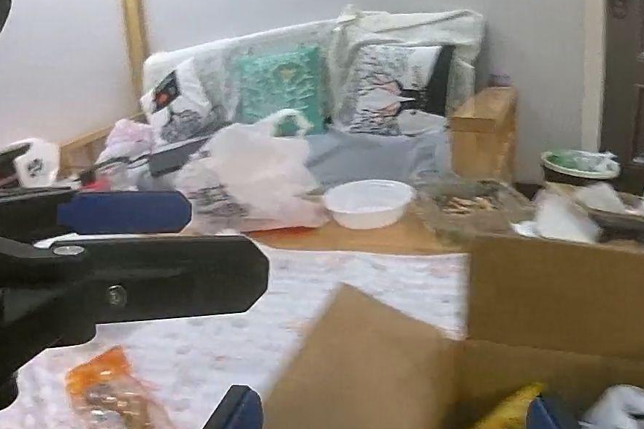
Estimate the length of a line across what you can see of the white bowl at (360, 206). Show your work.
Real size ~ 12.9 cm
Edge pixels: (325, 205), (409, 205)
Apparent size = 409 - 325 = 84 px
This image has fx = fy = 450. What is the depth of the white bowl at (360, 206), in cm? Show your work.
Depth = focal length * real size / apparent size = 450 * 12.9 / 84 = 69.1 cm
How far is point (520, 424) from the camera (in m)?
0.245
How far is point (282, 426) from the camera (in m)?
0.179
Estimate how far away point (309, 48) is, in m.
1.662
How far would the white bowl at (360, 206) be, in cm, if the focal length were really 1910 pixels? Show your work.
Depth = focal length * real size / apparent size = 1910 * 12.9 / 84 = 293.3 cm
